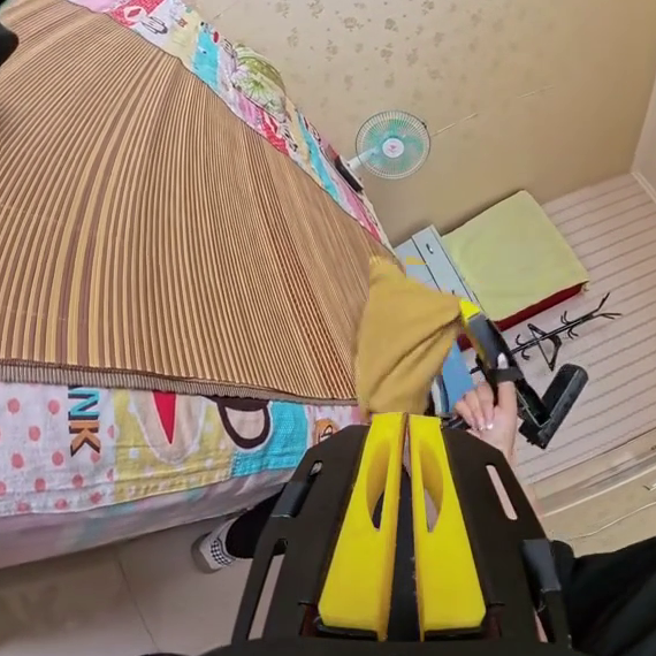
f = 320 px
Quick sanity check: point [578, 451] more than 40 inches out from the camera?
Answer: yes
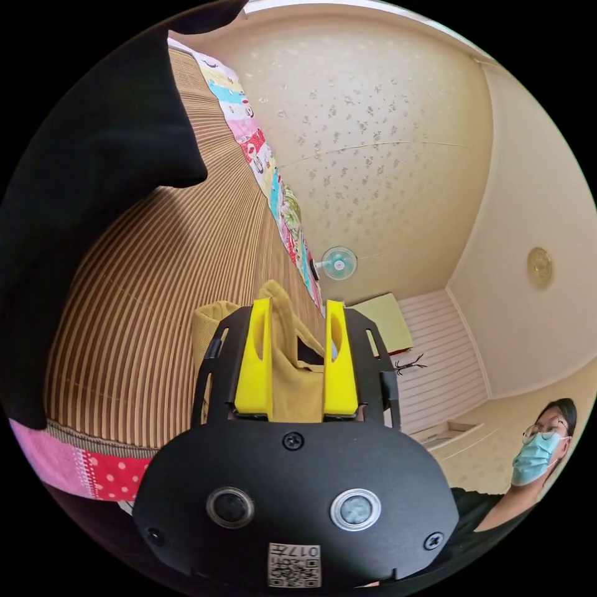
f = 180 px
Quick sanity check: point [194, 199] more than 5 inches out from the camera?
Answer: yes
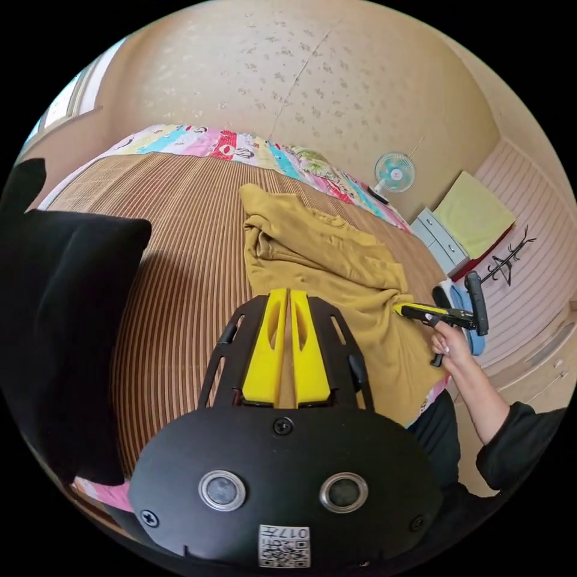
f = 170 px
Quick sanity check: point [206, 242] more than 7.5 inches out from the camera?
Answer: yes
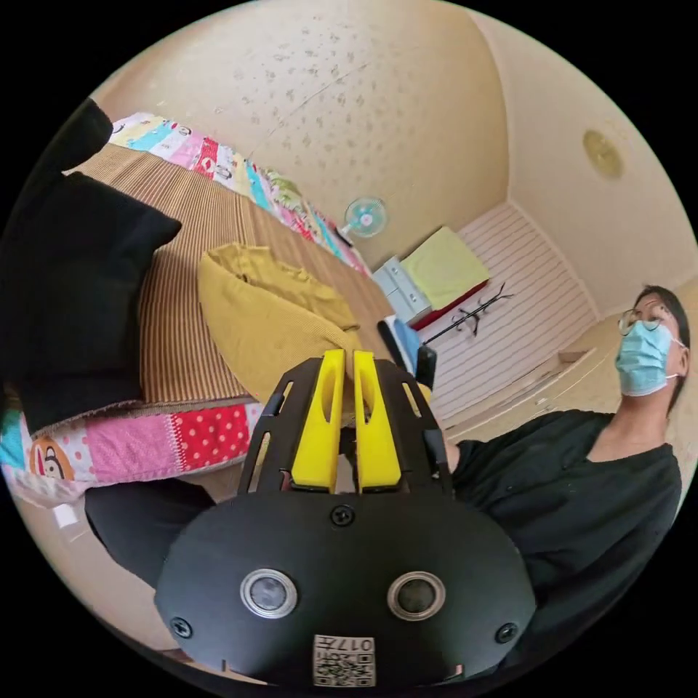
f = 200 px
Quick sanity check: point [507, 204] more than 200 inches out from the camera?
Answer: no
